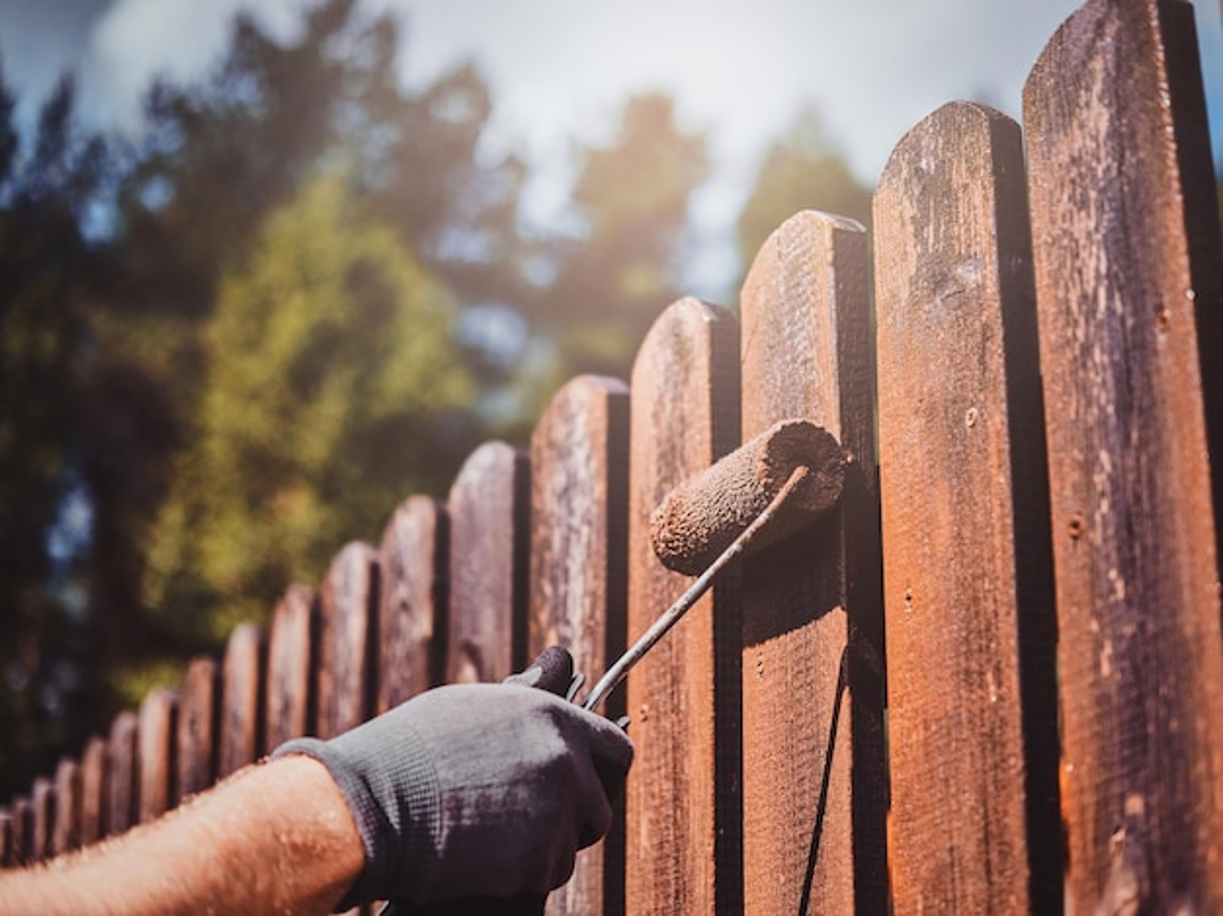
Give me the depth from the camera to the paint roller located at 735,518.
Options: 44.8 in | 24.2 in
44.8 in
